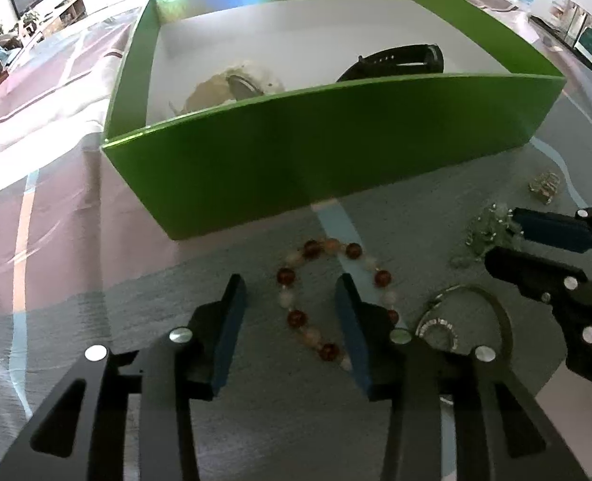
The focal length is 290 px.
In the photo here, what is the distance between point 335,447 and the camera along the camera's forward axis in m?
0.100

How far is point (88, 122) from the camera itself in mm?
183

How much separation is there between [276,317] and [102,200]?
0.128 m

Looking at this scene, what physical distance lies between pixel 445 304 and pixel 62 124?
0.324 m

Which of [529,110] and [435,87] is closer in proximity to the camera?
[435,87]

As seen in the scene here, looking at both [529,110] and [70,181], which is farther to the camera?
[70,181]

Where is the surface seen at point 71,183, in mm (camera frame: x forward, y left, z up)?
(157, 159, 35)

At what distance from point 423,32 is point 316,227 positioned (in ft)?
0.880

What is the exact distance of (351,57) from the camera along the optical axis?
0.212 meters

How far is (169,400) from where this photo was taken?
56 millimetres

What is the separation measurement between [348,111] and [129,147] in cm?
7.8

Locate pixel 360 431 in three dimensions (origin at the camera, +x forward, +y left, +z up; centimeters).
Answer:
(10.3, -2.8, -8.3)

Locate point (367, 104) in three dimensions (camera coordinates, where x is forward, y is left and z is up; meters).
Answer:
(0.097, -0.027, 0.049)

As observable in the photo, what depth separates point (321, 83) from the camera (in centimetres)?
19.3

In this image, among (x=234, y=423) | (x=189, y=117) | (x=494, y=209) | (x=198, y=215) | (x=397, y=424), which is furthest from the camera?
(x=494, y=209)

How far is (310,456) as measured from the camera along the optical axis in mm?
99

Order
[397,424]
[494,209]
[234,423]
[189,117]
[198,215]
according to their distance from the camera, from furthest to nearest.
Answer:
[494,209]
[198,215]
[234,423]
[189,117]
[397,424]

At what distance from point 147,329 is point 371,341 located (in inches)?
3.98

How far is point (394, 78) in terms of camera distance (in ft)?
0.292

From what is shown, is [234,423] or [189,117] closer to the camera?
[189,117]

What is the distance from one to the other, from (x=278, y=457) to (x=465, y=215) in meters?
0.157

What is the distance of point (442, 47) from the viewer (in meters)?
0.223

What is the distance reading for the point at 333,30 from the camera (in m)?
0.236
